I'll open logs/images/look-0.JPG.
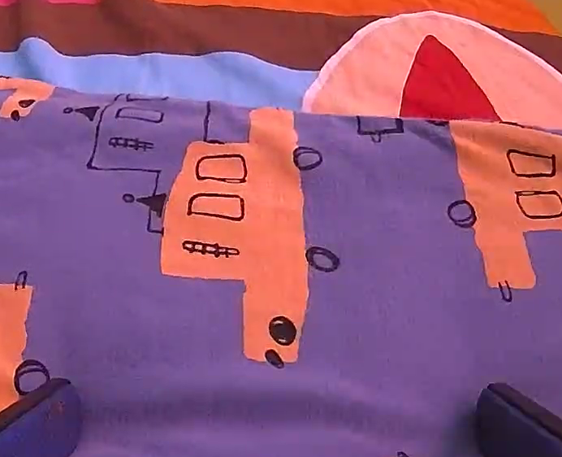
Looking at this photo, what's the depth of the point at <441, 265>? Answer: 6.9 inches
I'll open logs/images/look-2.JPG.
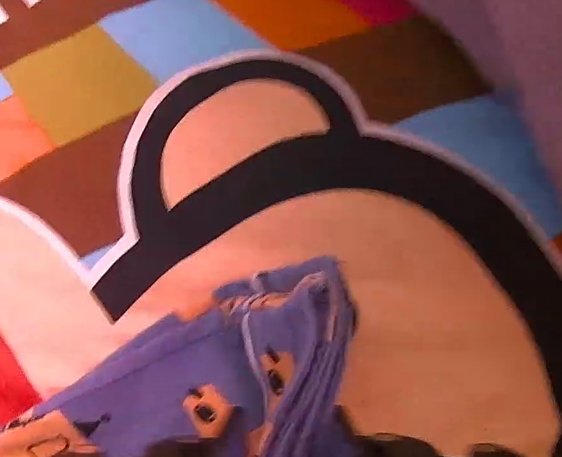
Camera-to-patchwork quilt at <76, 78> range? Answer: 9.4 inches
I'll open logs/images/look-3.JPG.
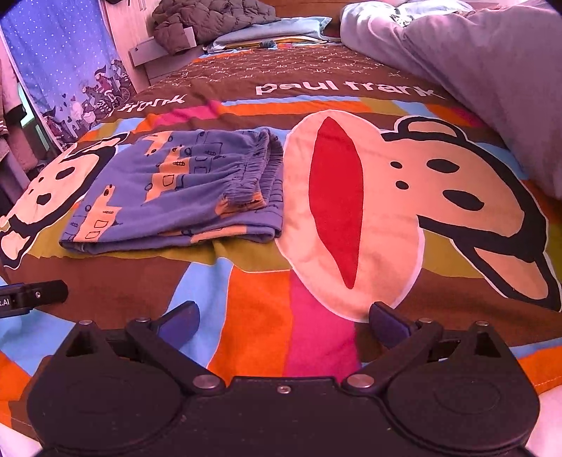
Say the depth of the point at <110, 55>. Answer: 32.1 inches
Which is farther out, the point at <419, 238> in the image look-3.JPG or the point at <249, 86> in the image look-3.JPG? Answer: The point at <249, 86> in the image look-3.JPG
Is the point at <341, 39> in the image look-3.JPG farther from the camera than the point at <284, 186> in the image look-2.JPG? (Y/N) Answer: Y
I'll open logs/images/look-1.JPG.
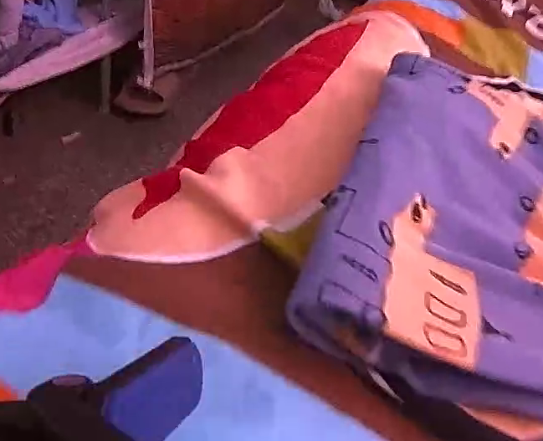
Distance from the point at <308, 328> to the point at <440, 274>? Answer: 2.3 inches
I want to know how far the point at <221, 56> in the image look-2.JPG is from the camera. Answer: 9.4 inches
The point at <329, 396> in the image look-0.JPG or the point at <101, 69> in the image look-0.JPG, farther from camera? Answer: The point at <101, 69> in the image look-0.JPG
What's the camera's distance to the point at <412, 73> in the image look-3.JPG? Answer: 20.7 inches
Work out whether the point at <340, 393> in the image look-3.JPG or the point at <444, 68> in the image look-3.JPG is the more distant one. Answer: The point at <444, 68> in the image look-3.JPG
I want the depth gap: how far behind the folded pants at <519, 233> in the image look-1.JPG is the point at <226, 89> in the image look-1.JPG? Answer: 36.8 inches
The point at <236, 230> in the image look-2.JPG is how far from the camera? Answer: 7.9 inches
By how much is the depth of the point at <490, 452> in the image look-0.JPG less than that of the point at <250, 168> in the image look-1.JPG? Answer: 5.9 inches
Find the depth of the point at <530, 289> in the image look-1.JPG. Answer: 9.2 inches
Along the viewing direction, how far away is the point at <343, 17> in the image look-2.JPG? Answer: 9.8 inches
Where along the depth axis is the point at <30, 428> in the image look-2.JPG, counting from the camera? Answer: 6.2 inches
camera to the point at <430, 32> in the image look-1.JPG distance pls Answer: 18.8 inches
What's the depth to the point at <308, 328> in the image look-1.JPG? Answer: 8.3 inches
